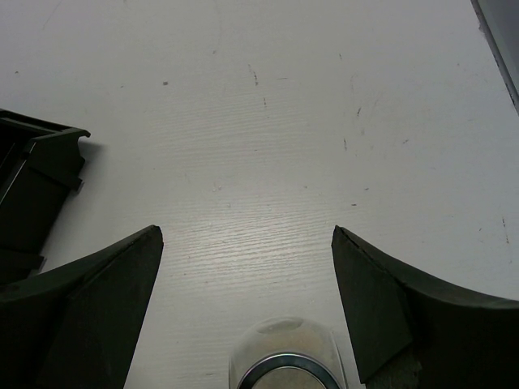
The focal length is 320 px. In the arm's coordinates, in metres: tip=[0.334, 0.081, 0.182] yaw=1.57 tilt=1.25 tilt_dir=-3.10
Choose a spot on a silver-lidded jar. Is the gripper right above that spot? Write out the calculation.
Silver-lidded jar: at (285, 352)
Spot straight below the gripper: (270, 277)
Error right in the picture ≈ 0.016 m
Error up in the picture ≈ -0.057 m
Picture right, in the arm's axes = (cos(yaw), sin(yaw)) = (cos(1.57), sin(1.57)) = (0.001, 1.000)
Picture up, in the arm's axes = (-sin(yaw), cos(yaw)) = (-1.000, 0.001)
Move = error right × picture right + error up × picture up = 0.016 × (0.001, 1.000) + (-0.057) × (-1.000, 0.001) = (0.057, 0.016) m
Target = tip + move = (0.334, 0.081) + (0.057, 0.016) = (0.391, 0.097) m
Length of the move = √(0.057² + 0.016²) = 0.059 m
Lined up (within 0.02 m)? 0.059 ≥ 0.02, so no
